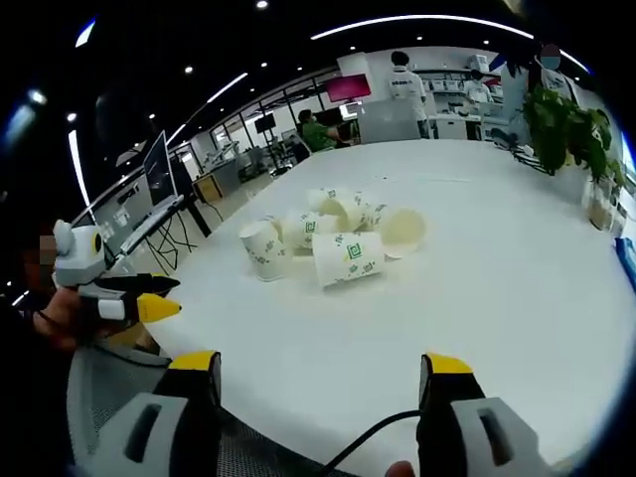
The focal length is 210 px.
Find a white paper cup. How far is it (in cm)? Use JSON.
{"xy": [345, 257], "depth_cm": 24.4}
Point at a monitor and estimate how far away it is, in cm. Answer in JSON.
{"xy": [345, 86], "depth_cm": 209.8}
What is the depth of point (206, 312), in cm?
31.7
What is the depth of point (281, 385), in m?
0.187
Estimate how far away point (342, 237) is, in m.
0.257
